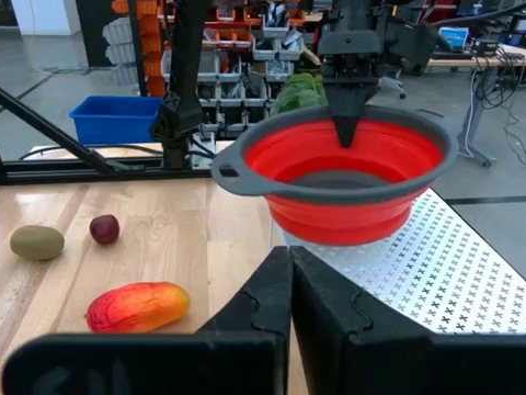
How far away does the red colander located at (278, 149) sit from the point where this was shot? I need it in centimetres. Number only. 41.4
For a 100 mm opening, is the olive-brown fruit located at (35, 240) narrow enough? Yes
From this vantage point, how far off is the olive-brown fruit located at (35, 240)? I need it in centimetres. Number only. 51.2
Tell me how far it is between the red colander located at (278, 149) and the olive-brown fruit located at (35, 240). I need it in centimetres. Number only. 38.1
